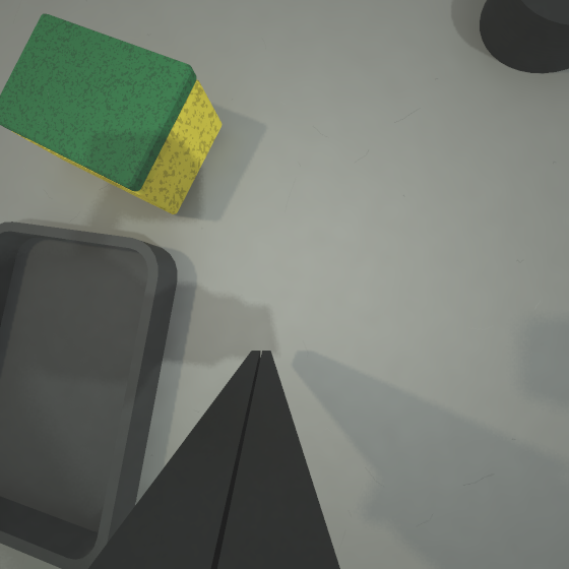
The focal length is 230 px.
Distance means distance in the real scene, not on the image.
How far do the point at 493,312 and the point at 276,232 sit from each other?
4.31 inches

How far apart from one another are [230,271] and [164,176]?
5.6cm

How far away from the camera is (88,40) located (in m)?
0.107

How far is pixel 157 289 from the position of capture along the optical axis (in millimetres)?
114

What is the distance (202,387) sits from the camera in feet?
0.399

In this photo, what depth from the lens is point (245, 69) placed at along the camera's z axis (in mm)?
133

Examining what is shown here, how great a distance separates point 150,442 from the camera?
124 mm

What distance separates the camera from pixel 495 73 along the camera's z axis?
112mm

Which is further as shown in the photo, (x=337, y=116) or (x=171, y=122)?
(x=337, y=116)

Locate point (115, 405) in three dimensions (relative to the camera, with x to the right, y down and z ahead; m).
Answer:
(-0.093, 0.067, 0.125)

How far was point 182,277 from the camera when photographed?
5.05 inches

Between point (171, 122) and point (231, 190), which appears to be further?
point (231, 190)

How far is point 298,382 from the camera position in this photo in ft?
0.376

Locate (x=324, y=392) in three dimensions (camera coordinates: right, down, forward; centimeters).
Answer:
(2.0, 5.4, 11.2)

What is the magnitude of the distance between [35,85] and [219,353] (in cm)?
15.9

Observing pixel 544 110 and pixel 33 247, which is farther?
pixel 33 247

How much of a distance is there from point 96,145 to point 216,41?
0.101 m
